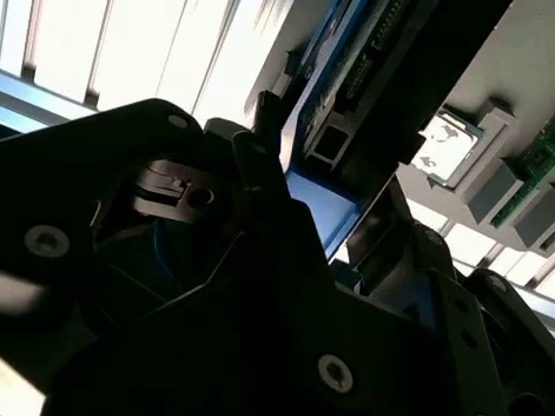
foreground pick, the spot at pixel [431, 127] vs the spot at pixel [149, 160]	the spot at pixel [149, 160]
camera depth of the spot at pixel [202, 116]	0.281 m
the spot at pixel [497, 323] depth	0.108 m
point-to-point distance the spot at pixel [497, 323]–the spot at pixel [494, 263]	0.237 m
the spot at pixel [494, 263] camera range	0.323 m
